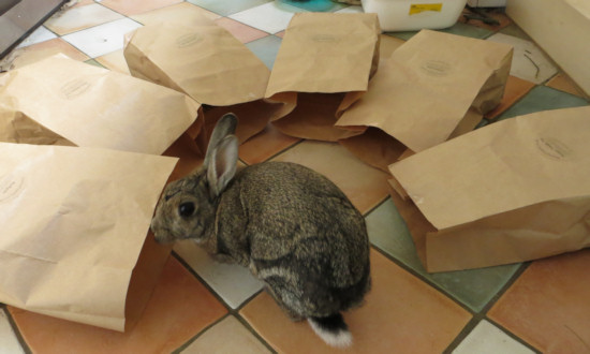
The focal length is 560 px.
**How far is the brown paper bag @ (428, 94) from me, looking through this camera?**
Roughly 92.9 cm from the viewpoint.

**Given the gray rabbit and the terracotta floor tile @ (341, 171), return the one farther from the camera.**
My answer is the terracotta floor tile.

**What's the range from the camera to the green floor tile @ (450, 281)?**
77.5 cm or so.

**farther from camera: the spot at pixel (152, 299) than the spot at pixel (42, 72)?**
no

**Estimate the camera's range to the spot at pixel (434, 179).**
About 77.9 cm.

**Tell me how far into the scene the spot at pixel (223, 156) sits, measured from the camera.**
I'd say 77.9 cm.

